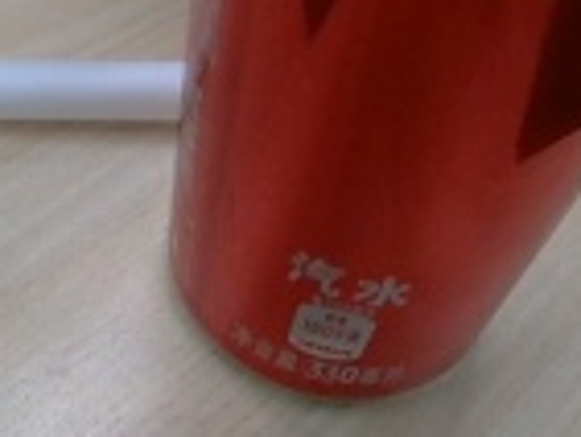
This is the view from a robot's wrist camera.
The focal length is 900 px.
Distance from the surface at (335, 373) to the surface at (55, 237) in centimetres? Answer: 5.7 cm
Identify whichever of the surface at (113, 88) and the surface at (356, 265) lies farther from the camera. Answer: The surface at (113, 88)
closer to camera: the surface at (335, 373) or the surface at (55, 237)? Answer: The surface at (335, 373)
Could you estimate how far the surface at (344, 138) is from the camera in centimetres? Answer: 9.7 cm
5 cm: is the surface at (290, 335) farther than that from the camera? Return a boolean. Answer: True
